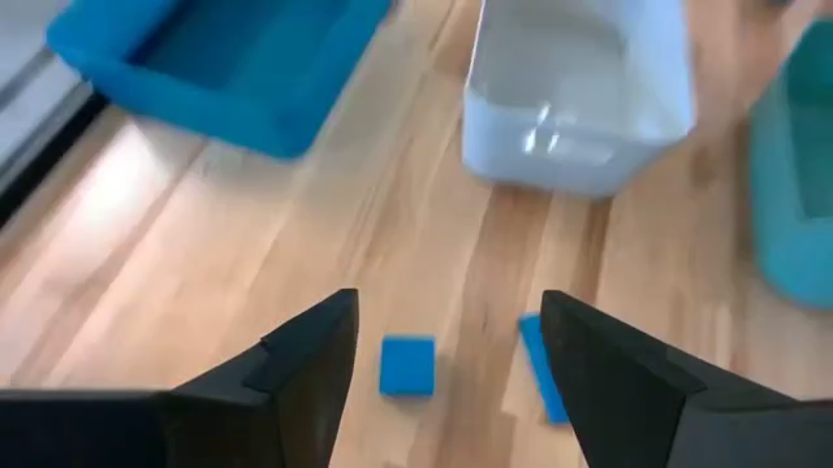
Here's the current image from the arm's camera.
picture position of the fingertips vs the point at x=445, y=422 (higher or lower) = higher
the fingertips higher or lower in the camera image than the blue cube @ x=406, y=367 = higher
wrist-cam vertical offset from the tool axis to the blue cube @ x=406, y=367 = down 9.6 cm
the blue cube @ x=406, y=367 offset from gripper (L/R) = left 1.8 cm
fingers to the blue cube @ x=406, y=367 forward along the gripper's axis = 10.4 cm
